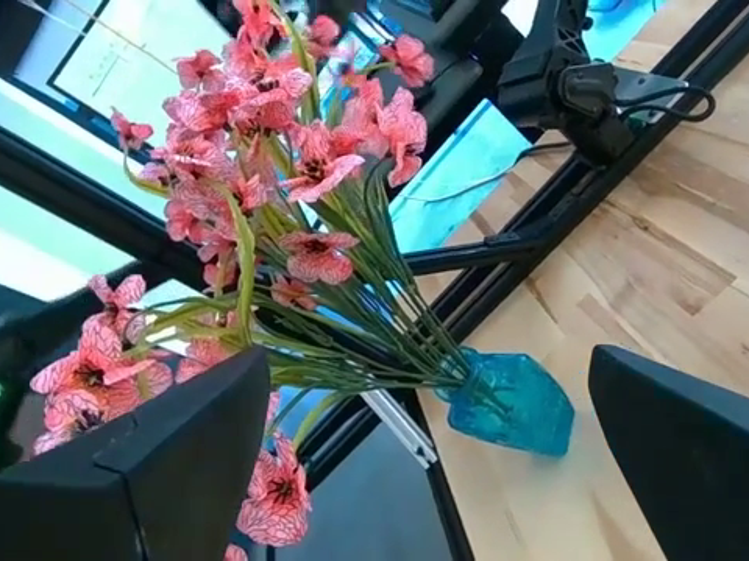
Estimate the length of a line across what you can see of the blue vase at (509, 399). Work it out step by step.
Real size ≈ 7.0 cm
Endpoints: (500, 443), (519, 355)
Apparent size = √((519 - 500)² + (443 - 355)²) = 90 px
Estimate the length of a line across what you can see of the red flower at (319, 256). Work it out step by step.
Real size ≈ 2.1 cm
Endpoints: (319, 234), (319, 279)
Apparent size = 279 - 234 = 45 px
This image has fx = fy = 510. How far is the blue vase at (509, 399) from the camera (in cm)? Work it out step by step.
Distance = focal length · real size / apparent size = 510 · 7.0 / 90 = 39.7 cm
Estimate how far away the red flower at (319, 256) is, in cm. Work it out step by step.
Distance = focal length · real size / apparent size = 510 · 2.1 / 45 = 23.8 cm
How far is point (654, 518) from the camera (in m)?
0.086
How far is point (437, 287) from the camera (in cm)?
67.5
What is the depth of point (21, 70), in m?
2.877
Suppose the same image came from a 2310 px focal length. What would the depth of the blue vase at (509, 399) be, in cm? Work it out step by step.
Distance = focal length · real size / apparent size = 2310 · 7.0 / 90 = 179.7 cm
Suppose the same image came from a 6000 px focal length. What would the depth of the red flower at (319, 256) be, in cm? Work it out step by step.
Distance = focal length · real size / apparent size = 6000 · 2.1 / 45 = 280.0 cm
